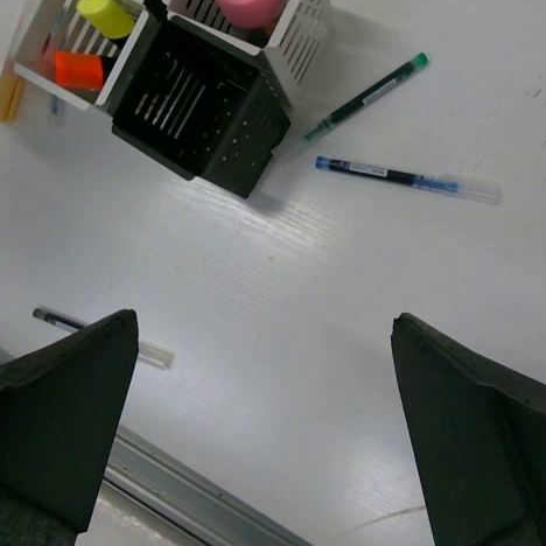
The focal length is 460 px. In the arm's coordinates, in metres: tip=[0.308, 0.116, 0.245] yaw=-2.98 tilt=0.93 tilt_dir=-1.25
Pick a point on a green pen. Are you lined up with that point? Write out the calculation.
Green pen: at (365, 96)
Spot straight below the gripper: (336, 298)
Error right in the image ≈ 0.025 m
Error up in the image ≈ 0.161 m
Image right, in the arm's axes = (cos(yaw), sin(yaw)) = (cos(-2.98), sin(-2.98)) = (-0.987, -0.161)
Image up, in the arm's axes = (-sin(yaw), cos(yaw)) = (0.161, -0.987)
Move = error right × image right + error up × image up = 0.025 × (-0.987, -0.161) + 0.161 × (0.161, -0.987) = (0.001, -0.163) m
Target = tip + move = (0.308, 0.116) + (0.001, -0.163) = (0.309, -0.047) m
Distance to move = √(0.001² + (-0.163)²) = 0.163 m
Lined up (within 0.02 m)? 0.163 ≥ 0.02, so no
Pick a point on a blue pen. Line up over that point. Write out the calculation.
Blue pen: at (405, 175)
Spot straight below the gripper: (336, 298)
Error right in the image ≈ 0.055 m
Error up in the image ≈ 0.096 m
Image right, in the arm's axes = (cos(yaw), sin(yaw)) = (cos(-2.98), sin(-2.98)) = (-0.987, -0.161)
Image up, in the arm's axes = (-sin(yaw), cos(yaw)) = (0.161, -0.987)
Move = error right × image right + error up × image up = 0.055 × (-0.987, -0.161) + 0.096 × (0.161, -0.987) = (-0.039, -0.104) m
Target = tip + move = (0.308, 0.116) + (-0.039, -0.104) = (0.269, 0.012) m
Distance to move = √((-0.039)² + (-0.104)²) = 0.111 m
Lined up already (within 0.02 m)? 0.111 ≥ 0.02, so no
